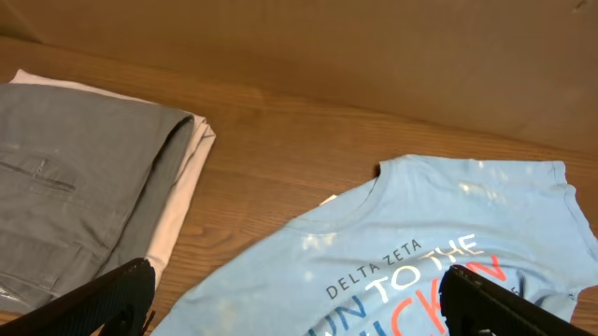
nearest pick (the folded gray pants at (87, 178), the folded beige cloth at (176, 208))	The folded gray pants
